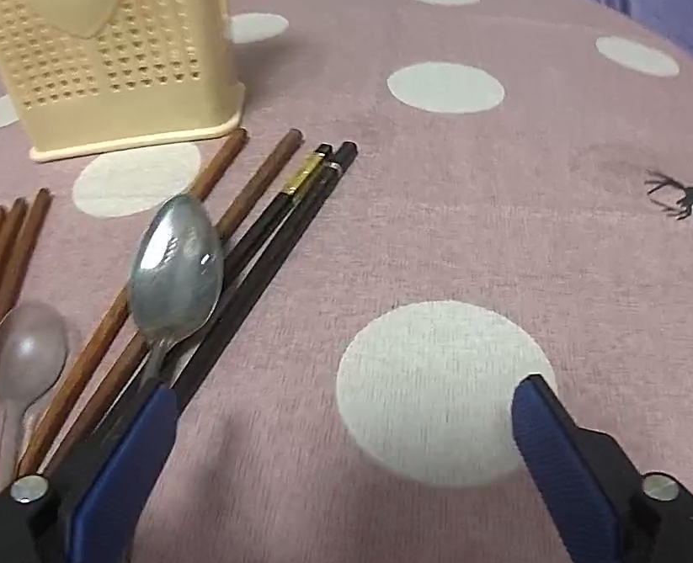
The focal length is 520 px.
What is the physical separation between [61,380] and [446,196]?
0.571ft

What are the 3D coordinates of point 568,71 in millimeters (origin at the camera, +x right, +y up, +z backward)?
(153, 142, -310)

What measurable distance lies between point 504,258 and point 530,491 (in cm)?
9.3

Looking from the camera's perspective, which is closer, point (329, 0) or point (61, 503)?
point (61, 503)

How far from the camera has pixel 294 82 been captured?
0.30 metres

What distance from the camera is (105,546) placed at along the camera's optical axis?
7.0 cm

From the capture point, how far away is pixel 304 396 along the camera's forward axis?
161 millimetres

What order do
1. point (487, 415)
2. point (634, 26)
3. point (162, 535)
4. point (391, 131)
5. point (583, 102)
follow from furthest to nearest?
point (634, 26) → point (583, 102) → point (391, 131) → point (487, 415) → point (162, 535)

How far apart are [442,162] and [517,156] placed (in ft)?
0.13

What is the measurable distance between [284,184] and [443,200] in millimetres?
72

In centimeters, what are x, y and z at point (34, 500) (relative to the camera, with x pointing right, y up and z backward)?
(-4.9, -3.6, -6.6)

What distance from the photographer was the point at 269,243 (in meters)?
0.20

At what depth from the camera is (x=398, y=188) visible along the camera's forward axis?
8.96 inches

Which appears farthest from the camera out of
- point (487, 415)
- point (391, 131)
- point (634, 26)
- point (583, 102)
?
point (634, 26)

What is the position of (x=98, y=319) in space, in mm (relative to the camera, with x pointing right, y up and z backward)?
(-96, -16, -184)

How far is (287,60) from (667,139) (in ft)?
0.82

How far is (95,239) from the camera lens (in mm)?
214

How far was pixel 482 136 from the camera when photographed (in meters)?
0.26

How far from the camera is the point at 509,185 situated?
0.745 ft

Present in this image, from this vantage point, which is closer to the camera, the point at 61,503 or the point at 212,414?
the point at 61,503

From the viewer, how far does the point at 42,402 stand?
0.515 feet

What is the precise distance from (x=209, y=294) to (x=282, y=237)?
0.04 m

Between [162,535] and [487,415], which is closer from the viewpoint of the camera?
[162,535]
